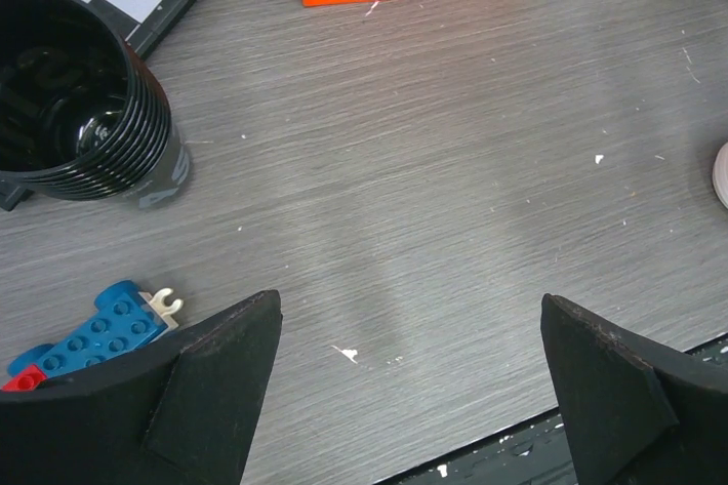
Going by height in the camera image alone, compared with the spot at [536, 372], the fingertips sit higher.
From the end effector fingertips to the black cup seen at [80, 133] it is 10.7 inches.
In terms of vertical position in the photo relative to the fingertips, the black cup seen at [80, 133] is further up.
